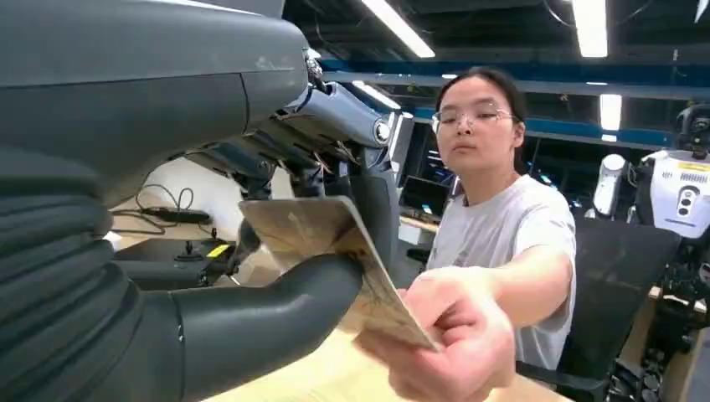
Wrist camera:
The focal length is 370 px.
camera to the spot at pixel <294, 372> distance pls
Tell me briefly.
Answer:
The camera is separated from the spot at pixel <294, 372> by 0.373 m.
